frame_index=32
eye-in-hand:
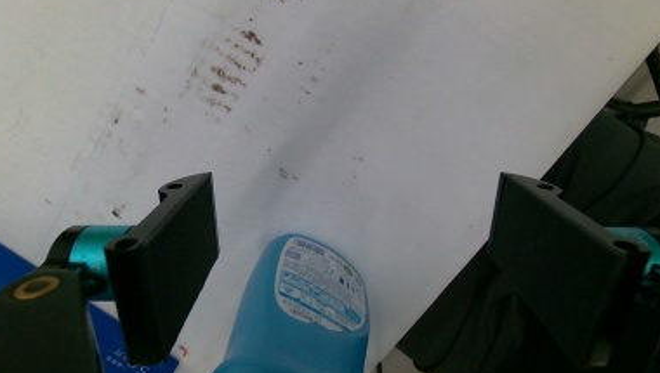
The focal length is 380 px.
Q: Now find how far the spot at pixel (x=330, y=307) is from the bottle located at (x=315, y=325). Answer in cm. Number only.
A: 2.7
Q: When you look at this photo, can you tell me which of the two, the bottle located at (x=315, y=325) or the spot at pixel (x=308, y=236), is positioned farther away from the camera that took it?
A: spot at pixel (x=308, y=236)
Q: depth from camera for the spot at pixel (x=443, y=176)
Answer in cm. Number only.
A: 29.5
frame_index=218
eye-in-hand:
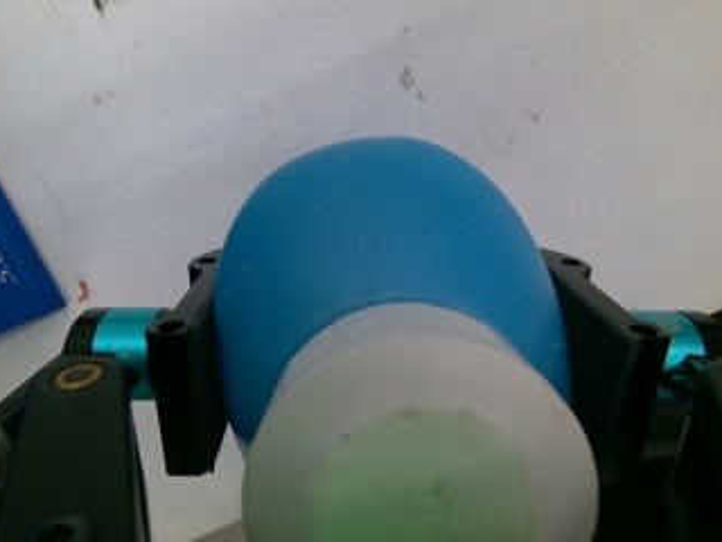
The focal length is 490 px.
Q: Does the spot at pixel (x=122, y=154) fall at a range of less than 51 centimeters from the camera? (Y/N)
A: Y
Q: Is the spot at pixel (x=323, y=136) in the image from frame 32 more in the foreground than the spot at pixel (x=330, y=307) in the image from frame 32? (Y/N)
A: N
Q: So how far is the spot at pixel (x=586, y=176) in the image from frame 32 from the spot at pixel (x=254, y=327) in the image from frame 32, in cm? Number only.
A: 35.7
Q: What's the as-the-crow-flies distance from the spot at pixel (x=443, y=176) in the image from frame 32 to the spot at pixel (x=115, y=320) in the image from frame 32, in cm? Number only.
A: 30.6
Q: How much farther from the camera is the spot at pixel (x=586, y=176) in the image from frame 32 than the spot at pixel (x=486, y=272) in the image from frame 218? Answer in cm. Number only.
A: 29.3
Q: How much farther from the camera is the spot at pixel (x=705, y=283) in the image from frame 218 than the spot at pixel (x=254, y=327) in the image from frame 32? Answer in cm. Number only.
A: 5.2
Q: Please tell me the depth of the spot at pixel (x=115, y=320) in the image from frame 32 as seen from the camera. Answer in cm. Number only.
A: 32.5
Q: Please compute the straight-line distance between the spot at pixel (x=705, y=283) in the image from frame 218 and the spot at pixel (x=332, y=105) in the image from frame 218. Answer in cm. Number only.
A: 19.6
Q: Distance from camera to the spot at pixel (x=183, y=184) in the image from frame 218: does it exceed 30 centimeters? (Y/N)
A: N
